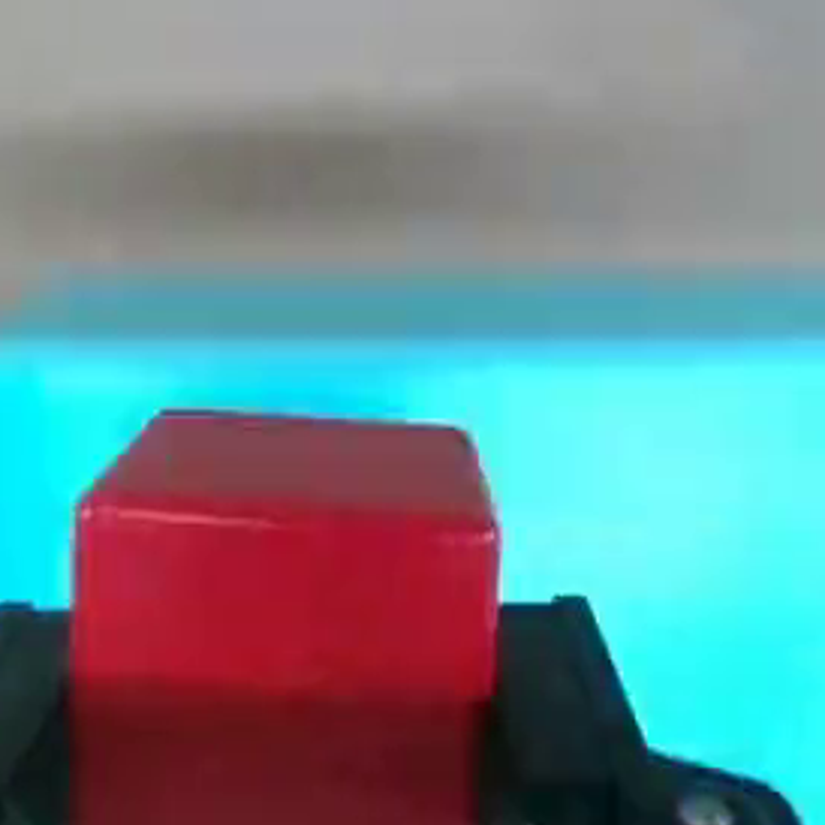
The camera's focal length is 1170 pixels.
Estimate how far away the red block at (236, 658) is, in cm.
11.8
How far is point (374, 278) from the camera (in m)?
0.340
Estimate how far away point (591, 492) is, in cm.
35.7
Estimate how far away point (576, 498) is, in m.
0.357
